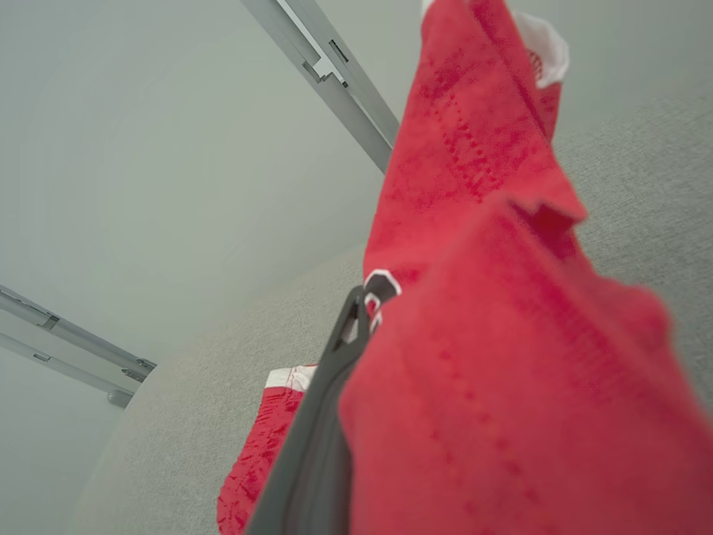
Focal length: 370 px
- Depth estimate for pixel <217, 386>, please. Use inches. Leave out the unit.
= 15.5
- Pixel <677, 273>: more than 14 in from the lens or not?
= no
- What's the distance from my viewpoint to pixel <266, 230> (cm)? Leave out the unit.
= 78.1
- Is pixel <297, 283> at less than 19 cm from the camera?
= no
